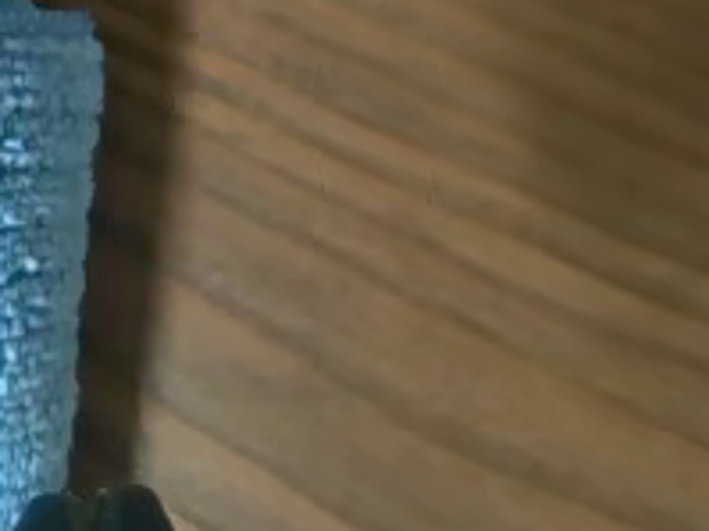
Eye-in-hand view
**Is point [614, 500] less than 40 centimetres from the camera?**
Yep

**In three-dimensional space, how far apart are point [151, 333] and point [614, 500]? Roughly is fine. Spell it out.**
Seven centimetres

**depth of point [83, 26]
Roughly is fine. Spell it out.**
Fifteen centimetres

**how about point [187, 429], is it farther than 10 centimetres from the camera**
Yep

**Estimate the distance between the camera and point [204, 240]. Roughly is fine. Spell it out.**
Eighteen centimetres

